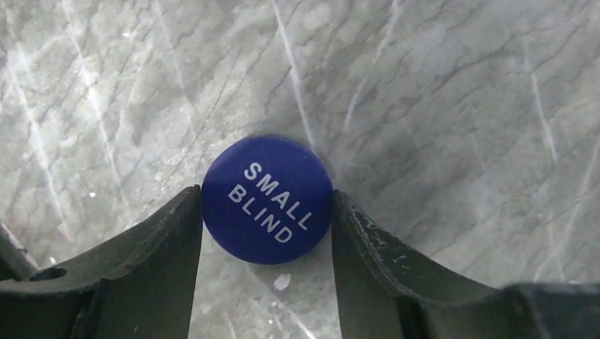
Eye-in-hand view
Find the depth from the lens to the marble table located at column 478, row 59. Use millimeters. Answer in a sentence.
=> The marble table located at column 478, row 59 sits 137 mm from the camera.
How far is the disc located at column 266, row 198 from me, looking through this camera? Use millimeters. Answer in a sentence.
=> The z-distance from the camera to the disc located at column 266, row 198 is 149 mm.
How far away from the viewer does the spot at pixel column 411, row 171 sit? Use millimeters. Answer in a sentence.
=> The estimated depth of the spot at pixel column 411, row 171 from the camera is 149 mm.
